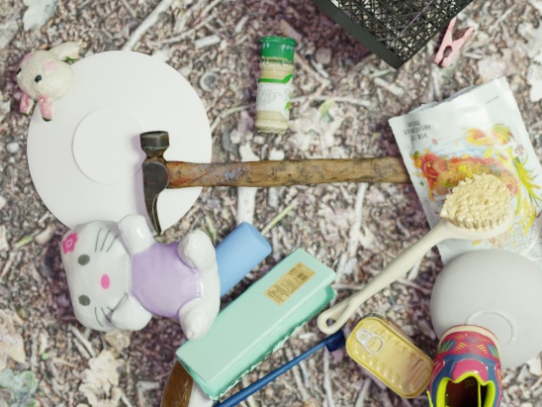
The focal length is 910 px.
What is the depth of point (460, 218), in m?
0.942
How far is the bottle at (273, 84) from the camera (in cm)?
103.7
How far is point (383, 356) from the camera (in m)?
0.981
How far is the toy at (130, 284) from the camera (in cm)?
101.6
